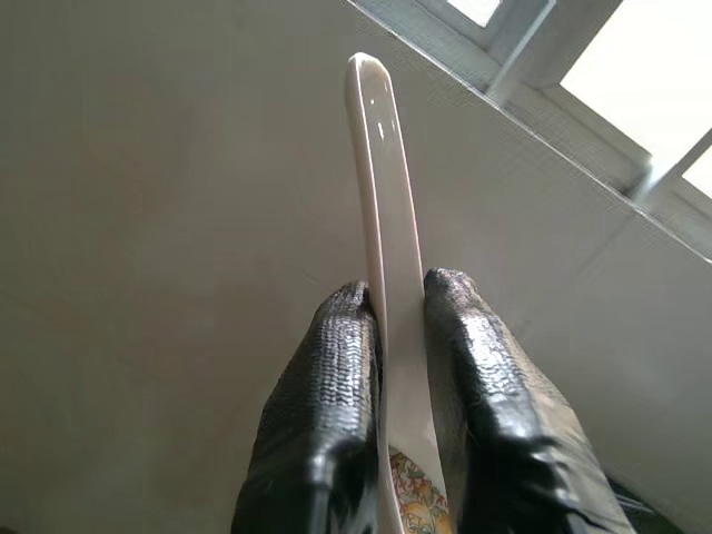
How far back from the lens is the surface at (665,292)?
397 mm

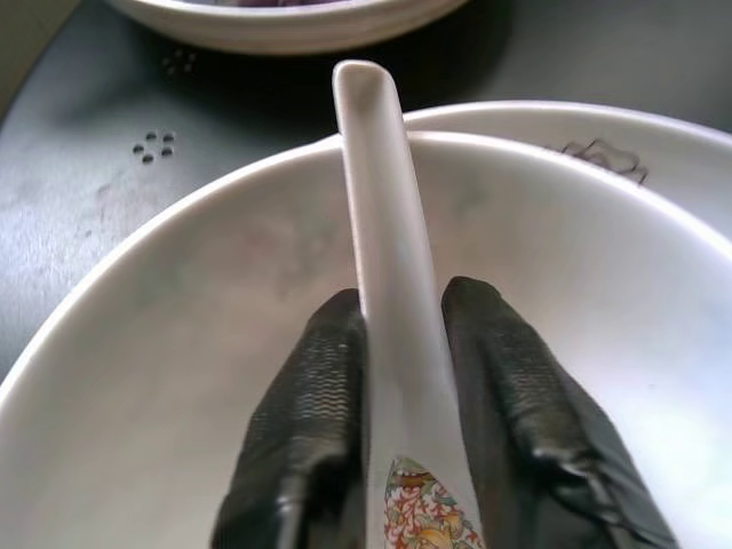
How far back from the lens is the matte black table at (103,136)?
177 mm

